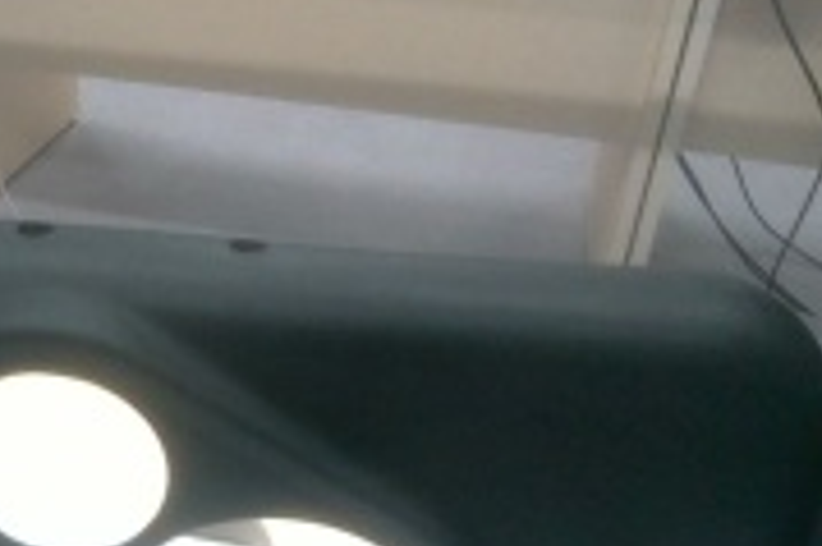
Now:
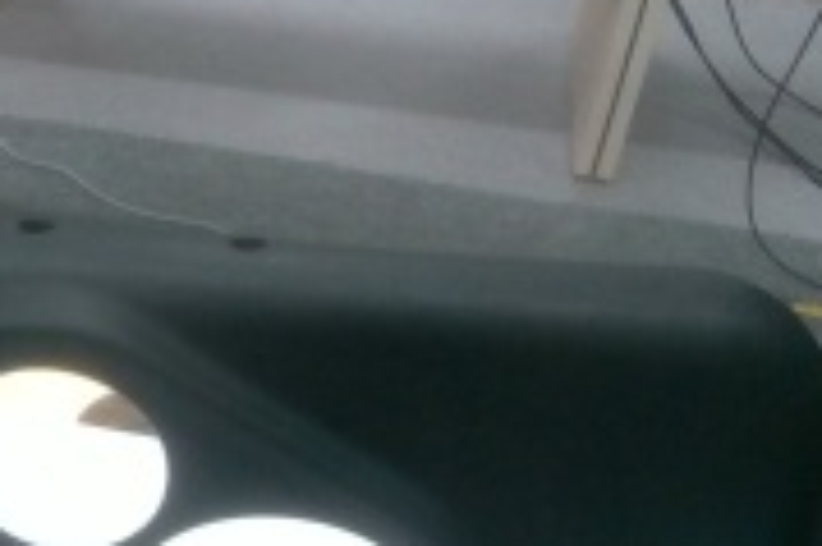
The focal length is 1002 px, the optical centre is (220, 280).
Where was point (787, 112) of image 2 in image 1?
[794, 267]
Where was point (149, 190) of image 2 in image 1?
hidden
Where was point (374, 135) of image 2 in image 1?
hidden
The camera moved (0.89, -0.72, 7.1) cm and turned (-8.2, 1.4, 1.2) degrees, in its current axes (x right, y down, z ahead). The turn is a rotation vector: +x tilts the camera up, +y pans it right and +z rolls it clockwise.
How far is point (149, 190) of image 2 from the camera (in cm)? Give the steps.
Same point in image 1: hidden, so can't triangulate
Depth: about 150.2 cm
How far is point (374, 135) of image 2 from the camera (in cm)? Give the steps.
Same point in image 1: hidden, so can't triangulate
Depth: about 163.8 cm
